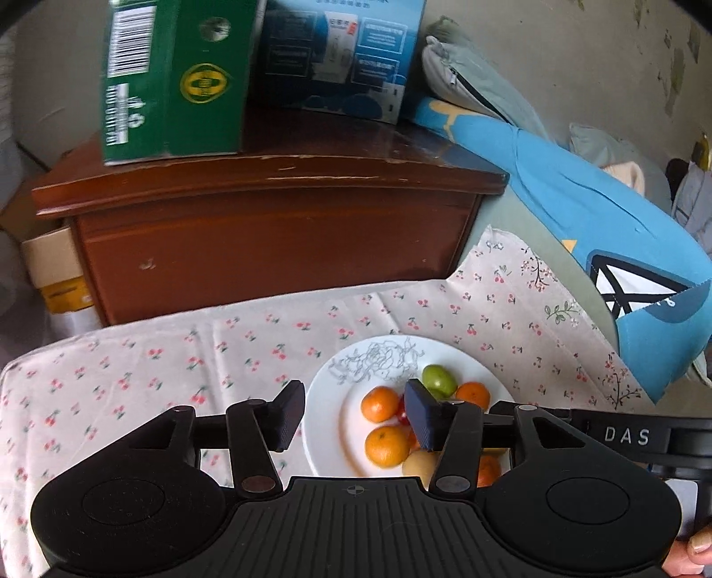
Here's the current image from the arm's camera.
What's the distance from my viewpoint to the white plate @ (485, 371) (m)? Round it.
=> 0.32 m.
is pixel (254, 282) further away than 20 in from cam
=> No.
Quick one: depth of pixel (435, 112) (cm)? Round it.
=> 45 cm.
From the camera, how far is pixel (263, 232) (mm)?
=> 296 mm.
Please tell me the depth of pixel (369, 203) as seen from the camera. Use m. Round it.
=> 0.32 m.
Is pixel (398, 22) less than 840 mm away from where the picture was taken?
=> Yes.
